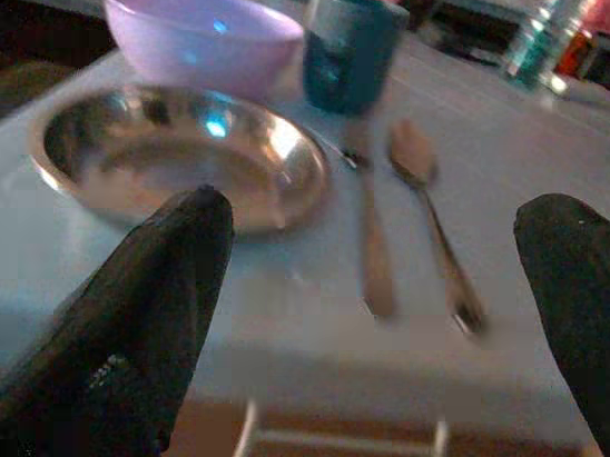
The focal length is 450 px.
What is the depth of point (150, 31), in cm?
27.4
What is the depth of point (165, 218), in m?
0.08
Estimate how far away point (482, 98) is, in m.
0.57
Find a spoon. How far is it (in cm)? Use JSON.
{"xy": [413, 159], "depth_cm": 32.1}
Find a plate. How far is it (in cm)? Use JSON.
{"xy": [124, 148], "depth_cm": 24.3}
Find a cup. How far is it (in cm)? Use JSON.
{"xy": [354, 29], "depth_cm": 33.1}
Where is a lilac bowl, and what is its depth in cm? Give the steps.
Position in the image: (188, 35)
Edge pixels: (108, 23), (292, 53)
Span in the image = √((292 − 108)² + (53 − 23)²) = 186 px
True span ≈ 12.1 cm
Distance = focal length × true span ÷ span in the image = 450 × 12.1 ÷ 186 = 29.3 cm
